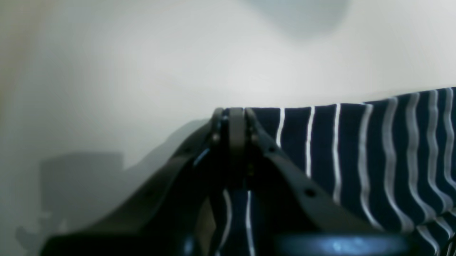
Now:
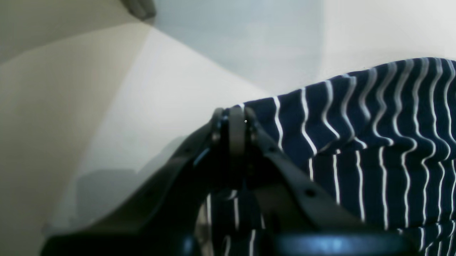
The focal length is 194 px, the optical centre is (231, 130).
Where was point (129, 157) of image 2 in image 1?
[75, 109]
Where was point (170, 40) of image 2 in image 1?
out of view
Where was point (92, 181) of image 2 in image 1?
[18, 142]
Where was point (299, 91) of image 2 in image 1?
moved
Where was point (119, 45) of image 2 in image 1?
out of view
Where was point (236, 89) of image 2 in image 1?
[235, 26]
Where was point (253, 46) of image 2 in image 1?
out of view
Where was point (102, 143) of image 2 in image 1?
[35, 86]
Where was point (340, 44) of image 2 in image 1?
out of view
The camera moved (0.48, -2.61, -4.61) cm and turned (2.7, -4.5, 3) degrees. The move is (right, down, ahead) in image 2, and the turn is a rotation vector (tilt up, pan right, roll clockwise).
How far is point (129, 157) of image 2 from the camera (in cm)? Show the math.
In image 1: (75, 109)
Lens distortion: small
Without the rotation = (75, 109) rotated by (-2.7, 4.5, -3) degrees = (98, 126)
Disparity in x = 98 − 129 = -31 px
Pixels from centre = 98 − 231 = -133 px
Depth = (focal length × move right − pixels from centre × move ahead) / disparity = (194 × 0.48 − (-133) × (-4.61)) / (-31) = (93.12 − 613.13) / (-31) = -520.01 / (-31) = 16.8 cm
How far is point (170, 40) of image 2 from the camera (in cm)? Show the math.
In image 1: out of view, so can't triangulate
Depth ≈ 17.4 cm
